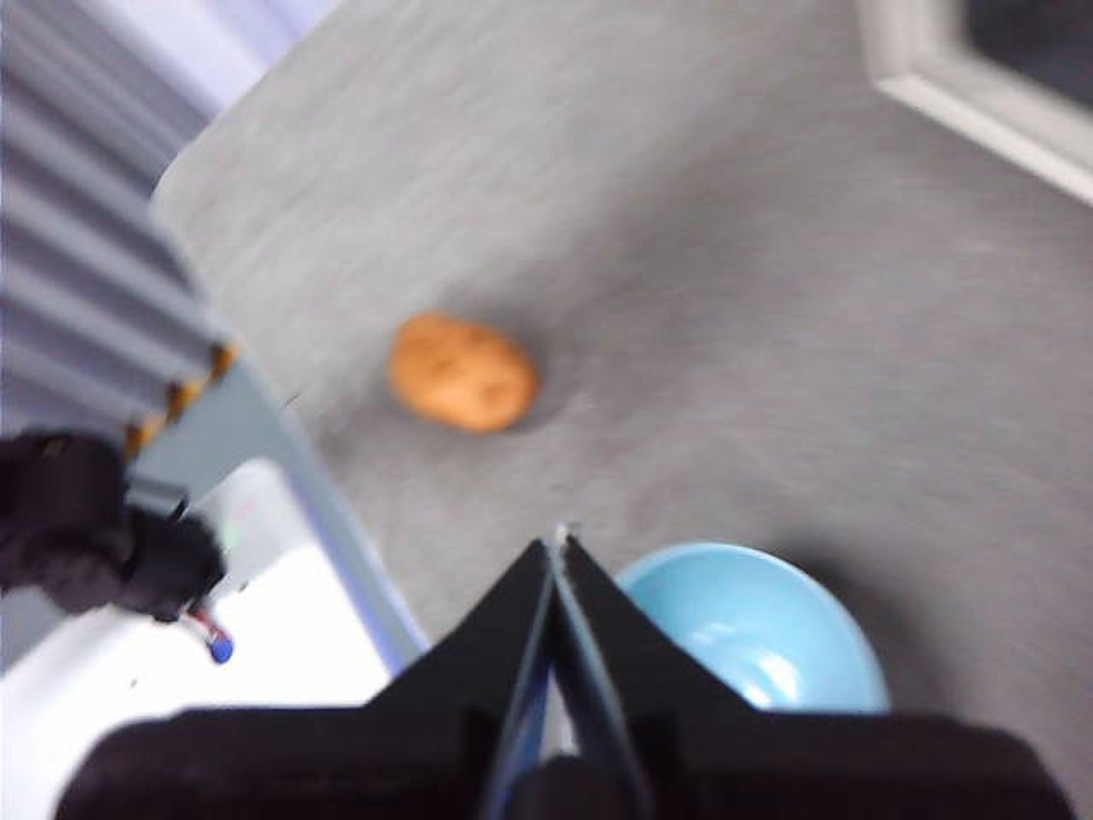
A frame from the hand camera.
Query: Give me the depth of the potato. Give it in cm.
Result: 42.2 cm
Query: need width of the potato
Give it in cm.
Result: 6.0 cm
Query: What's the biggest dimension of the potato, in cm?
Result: 9.0 cm
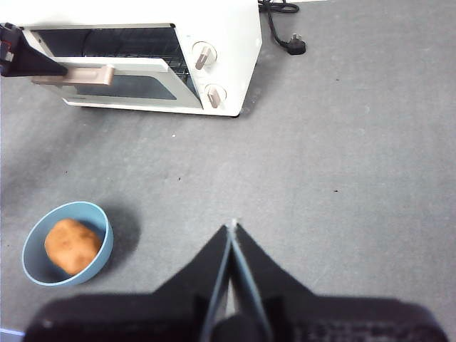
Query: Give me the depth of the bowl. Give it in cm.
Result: 47.5 cm
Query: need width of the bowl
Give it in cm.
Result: 11.9 cm
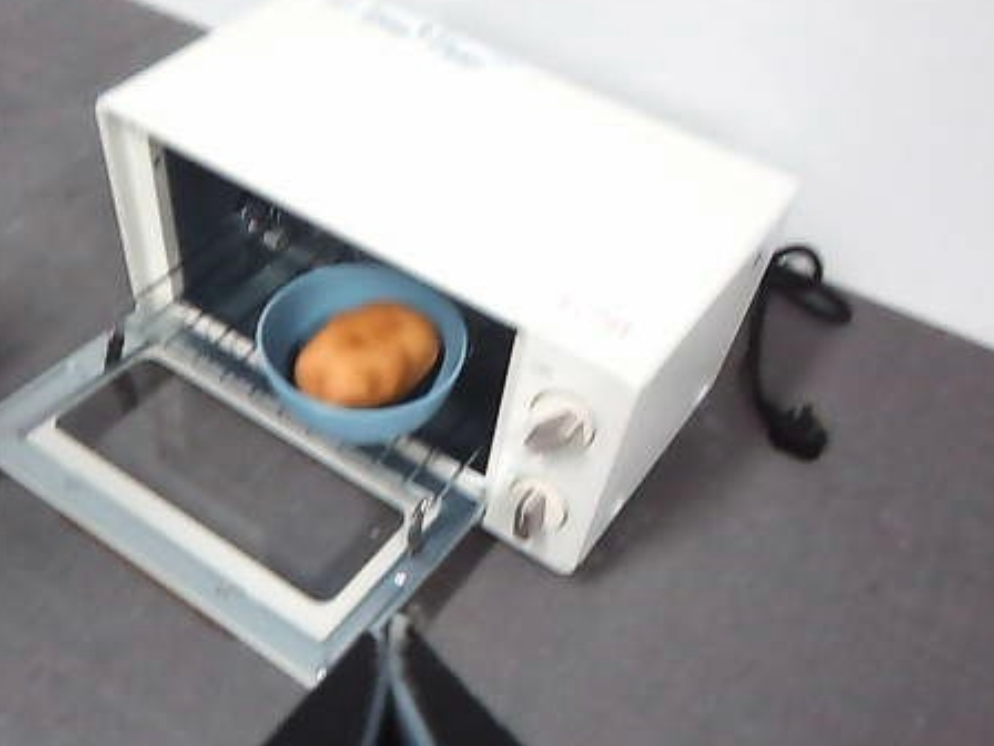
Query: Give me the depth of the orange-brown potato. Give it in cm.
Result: 55.2 cm
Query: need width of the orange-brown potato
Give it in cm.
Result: 8.3 cm
